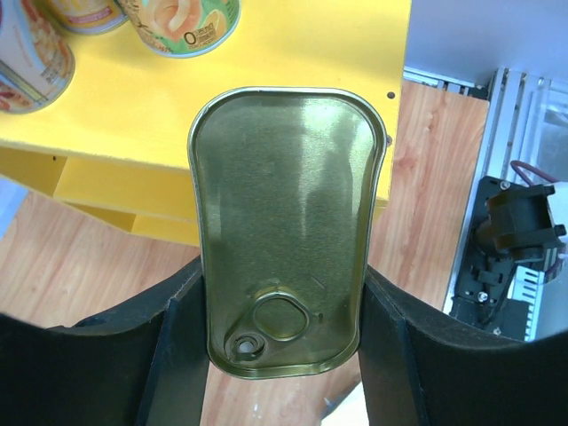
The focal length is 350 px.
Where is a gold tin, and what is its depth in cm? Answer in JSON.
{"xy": [287, 160], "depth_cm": 10.1}
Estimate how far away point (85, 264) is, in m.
0.552
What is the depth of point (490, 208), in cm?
43.4
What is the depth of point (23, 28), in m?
0.189
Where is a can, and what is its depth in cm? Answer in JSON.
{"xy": [178, 28], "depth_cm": 20.8}
